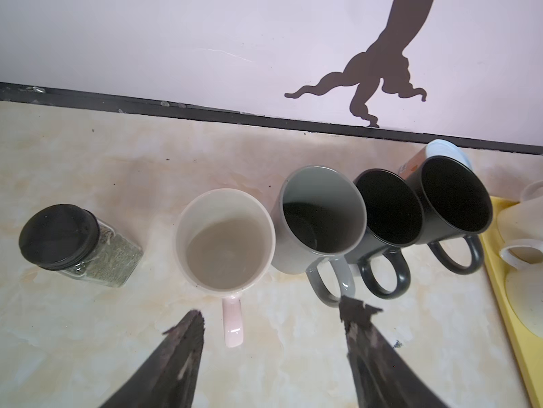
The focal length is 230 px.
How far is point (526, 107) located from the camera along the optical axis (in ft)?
1.398

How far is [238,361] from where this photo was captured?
0.243 m

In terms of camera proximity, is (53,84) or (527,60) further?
(527,60)

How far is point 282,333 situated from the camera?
260mm

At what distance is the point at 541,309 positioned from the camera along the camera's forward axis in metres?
0.293

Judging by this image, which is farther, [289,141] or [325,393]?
[289,141]

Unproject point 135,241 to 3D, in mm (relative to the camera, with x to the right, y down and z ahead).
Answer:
(-157, 40, 266)

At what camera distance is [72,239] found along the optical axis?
16.2cm

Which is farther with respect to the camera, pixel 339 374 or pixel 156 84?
pixel 156 84

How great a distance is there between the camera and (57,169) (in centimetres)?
27.9

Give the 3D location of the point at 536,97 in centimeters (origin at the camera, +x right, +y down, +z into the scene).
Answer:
(48.8, -18.4, 40.9)

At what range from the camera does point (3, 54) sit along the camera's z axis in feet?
0.949

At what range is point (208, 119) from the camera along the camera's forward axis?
1.173 feet

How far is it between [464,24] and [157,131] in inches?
17.64

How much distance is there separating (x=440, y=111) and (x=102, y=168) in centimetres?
56.2

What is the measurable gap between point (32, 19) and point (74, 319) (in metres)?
0.321

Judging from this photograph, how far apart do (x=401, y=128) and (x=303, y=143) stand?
8.81 inches

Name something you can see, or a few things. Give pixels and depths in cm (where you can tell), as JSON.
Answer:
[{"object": "pink mug", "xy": [224, 240]}, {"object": "table", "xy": [48, 336], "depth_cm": 22.2}]
